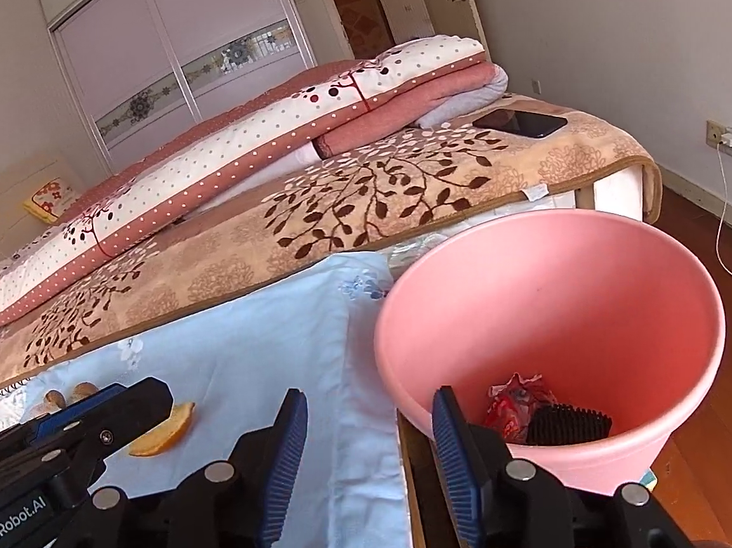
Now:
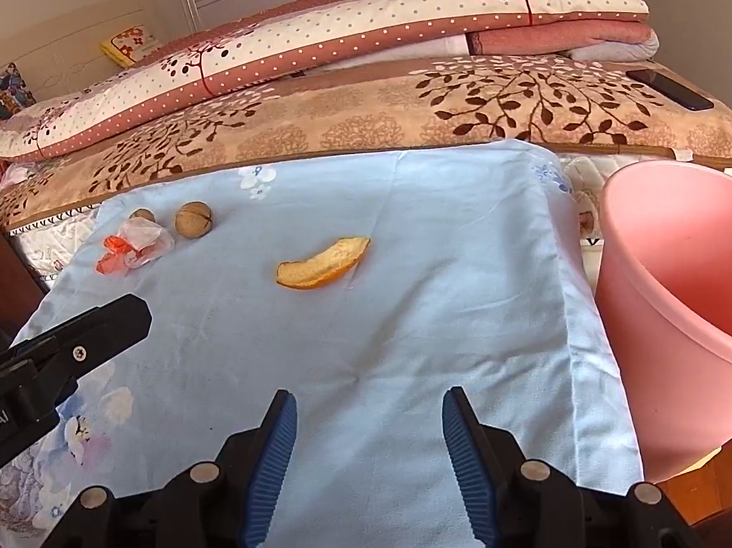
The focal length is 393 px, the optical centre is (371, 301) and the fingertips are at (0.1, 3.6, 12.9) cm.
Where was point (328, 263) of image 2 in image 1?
[168, 430]
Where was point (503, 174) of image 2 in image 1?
[314, 301]
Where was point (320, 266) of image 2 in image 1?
[162, 434]
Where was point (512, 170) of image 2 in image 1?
[321, 295]
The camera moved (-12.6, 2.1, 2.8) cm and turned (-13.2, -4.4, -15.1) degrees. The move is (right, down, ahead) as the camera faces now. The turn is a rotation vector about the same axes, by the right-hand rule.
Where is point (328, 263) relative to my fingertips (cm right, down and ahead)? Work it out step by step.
Same point in image 1: (168, 430)
Lens distortion: too large to triangulate
Depth by eye ~ 26.2 cm
Right of the camera = (x - centre x) * depth / focal length = (328 - 371) * 26.2 / 393 = -2.9 cm
Down from the camera = (y - centre y) * depth / focal length = (263 - 301) * 26.2 / 393 = -2.5 cm
From the fingertips = (right, down, depth) - fingertips = (-2.9, -2.5, 26.2) - (0.1, 3.6, 12.9) = (-3.0, -6.1, 13.3) cm
Would closing now pinch that exact spot? no
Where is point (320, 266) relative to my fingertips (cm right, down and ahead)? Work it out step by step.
Same point in image 1: (162, 434)
Lens distortion: too large to triangulate
Depth by eye ~ 26.1 cm
Right of the camera = (x - centre x) * depth / focal length = (320 - 371) * 26.1 / 393 = -3.4 cm
Down from the camera = (y - centre y) * depth / focal length = (266 - 301) * 26.1 / 393 = -2.3 cm
From the fingertips = (right, down, depth) - fingertips = (-3.4, -2.3, 26.1) - (0.1, 3.6, 12.9) = (-3.5, -5.9, 13.2) cm
Would closing now pinch that exact spot? no
